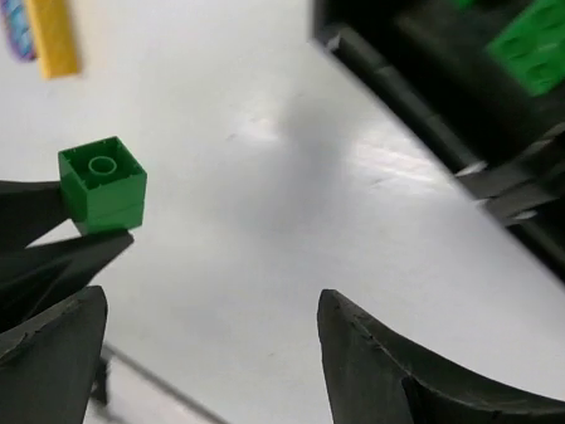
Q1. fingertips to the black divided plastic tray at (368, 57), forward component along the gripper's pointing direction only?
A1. 129 mm.

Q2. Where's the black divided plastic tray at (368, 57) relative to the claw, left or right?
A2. Right.

